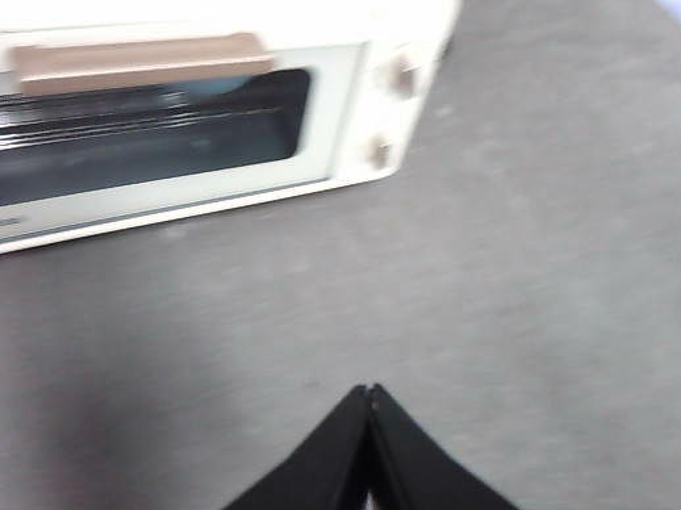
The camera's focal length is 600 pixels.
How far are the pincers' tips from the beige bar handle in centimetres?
27.4 centimetres
